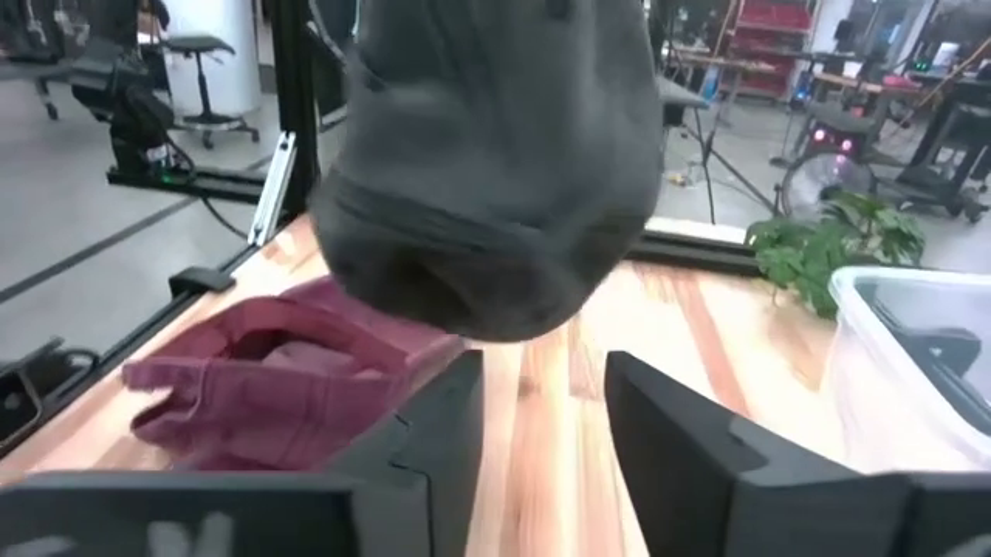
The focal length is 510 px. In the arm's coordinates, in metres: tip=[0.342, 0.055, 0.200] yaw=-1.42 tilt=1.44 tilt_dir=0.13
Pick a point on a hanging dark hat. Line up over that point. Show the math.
Hanging dark hat: at (493, 170)
Going straight down, the gripper lands: below the image
Gap right in the image ≈ -0.017 m
Gap up in the image ≈ 0.051 m
Image right, in the arm's axes = (cos(yaw), sin(yaw)) = (cos(-1.42), sin(-1.42)) = (0.150, -0.989)
Image up, in the arm's axes = (-sin(yaw), cos(yaw)) = (0.989, 0.150)
Move = gap right × image right + gap up × image up = -0.017 × (0.150, -0.989) + 0.051 × (0.989, 0.150) = (0.048, 0.024) m
Target = tip + move = (0.342, 0.055) + (0.048, 0.024) = (0.390, 0.079) m
Length of the move = √(0.048² + 0.024²) = 0.054 m
Lined up before the move (within 0.02 m)? 0.054 ≥ 0.02, so no
